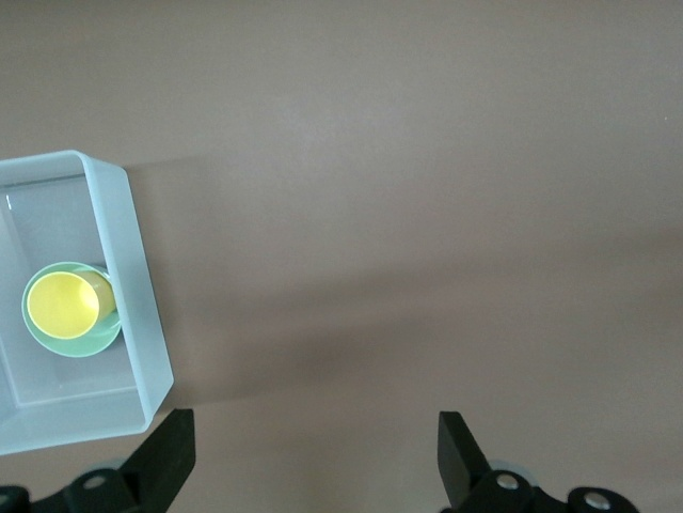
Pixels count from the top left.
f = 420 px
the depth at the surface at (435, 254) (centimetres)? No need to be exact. Approx. 55 centimetres
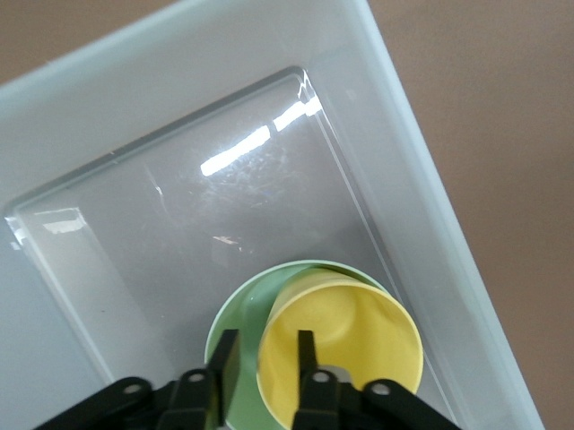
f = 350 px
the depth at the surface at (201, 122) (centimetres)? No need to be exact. Approx. 23 centimetres
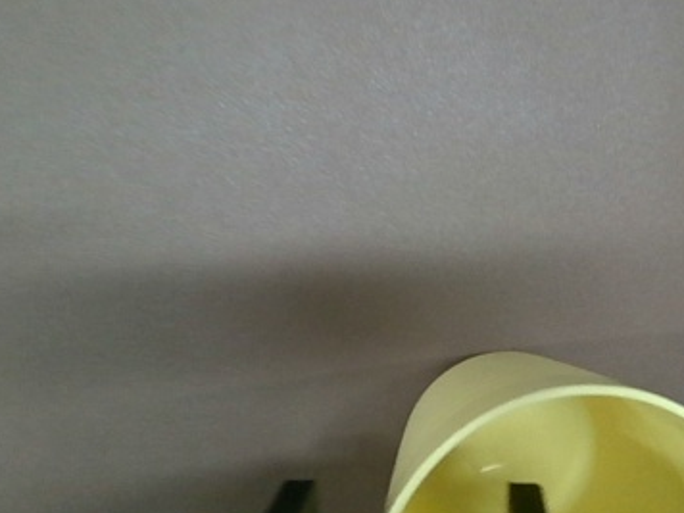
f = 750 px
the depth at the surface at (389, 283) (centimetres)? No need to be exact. Approx. 21 centimetres
